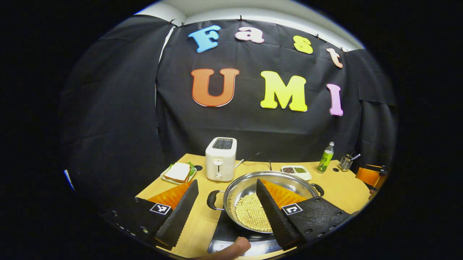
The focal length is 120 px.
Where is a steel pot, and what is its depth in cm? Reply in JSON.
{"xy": [240, 187], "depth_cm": 28.4}
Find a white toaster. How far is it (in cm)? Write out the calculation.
Location: (220, 158)
Opposite edges: (205, 158), (235, 160)
Size in pixels = sqrt((235 - 205)^2 + (160 - 158)^2) = 30 px
True size ≈ 10.7 cm
Distance = focal length * true size / size in pixels = 120 * 10.7 / 30 = 42.8 cm
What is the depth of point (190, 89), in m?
0.65
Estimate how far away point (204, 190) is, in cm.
36.4
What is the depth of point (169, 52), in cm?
58.1
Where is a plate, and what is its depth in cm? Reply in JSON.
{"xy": [167, 177], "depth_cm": 35.6}
